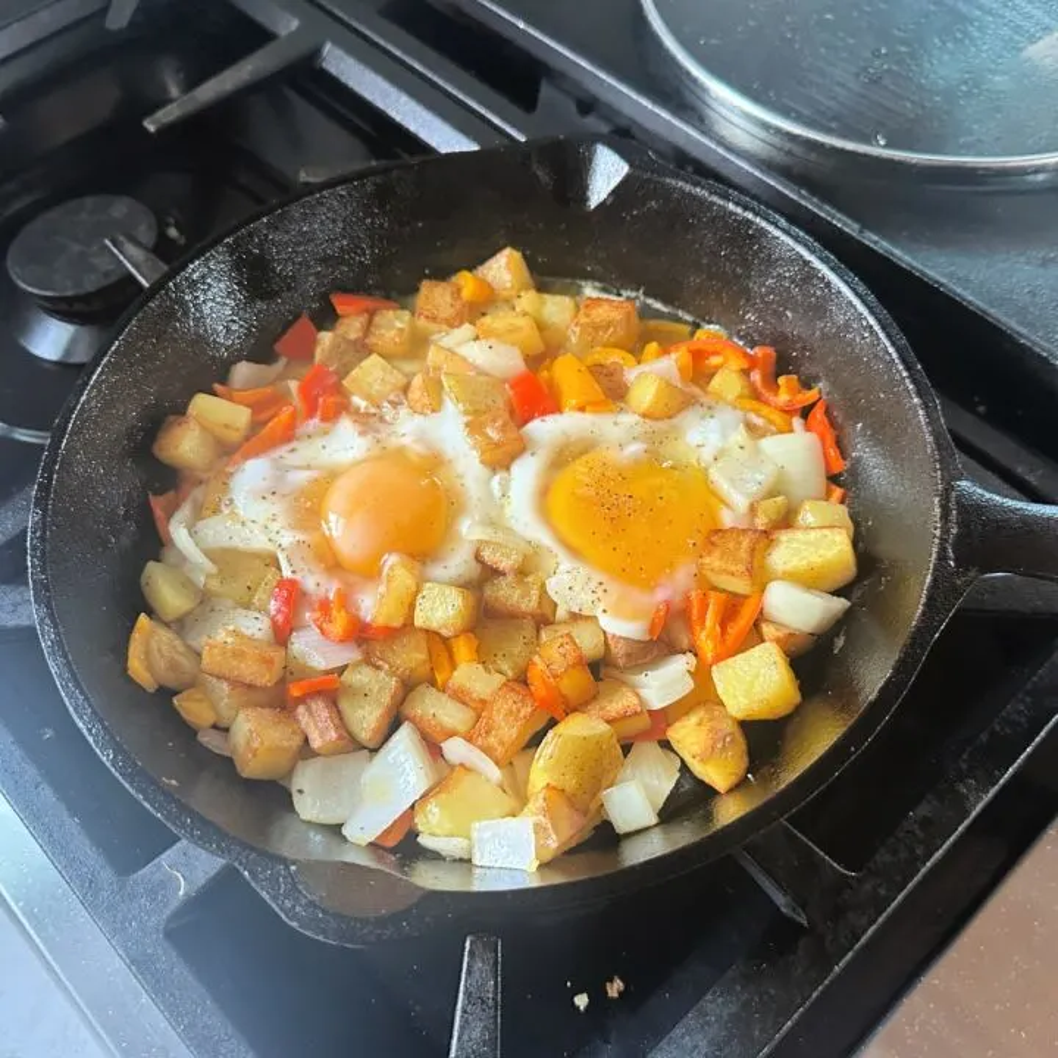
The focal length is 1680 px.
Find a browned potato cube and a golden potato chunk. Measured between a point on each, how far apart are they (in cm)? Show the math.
Browned potato cube: pixel (243, 659), depth ≈ 53.5 cm
Golden potato chunk: pixel (811, 557), depth ≈ 54.9 cm
Difference in the image plane ≈ 18.6 cm
Depth difference = 54.9 − 53.5 = 1.4 cm
Straight-line distance = √(difference in the image plane² + depth difference²) = √(18.6² + 1.4²) = 18.7 cm
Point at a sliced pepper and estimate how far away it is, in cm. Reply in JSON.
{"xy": [826, 438], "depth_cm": 58.6}
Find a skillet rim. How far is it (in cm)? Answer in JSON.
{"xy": [550, 894], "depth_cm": 45.6}
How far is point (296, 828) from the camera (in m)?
0.510
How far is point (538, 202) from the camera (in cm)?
62.7
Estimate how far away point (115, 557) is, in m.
0.561
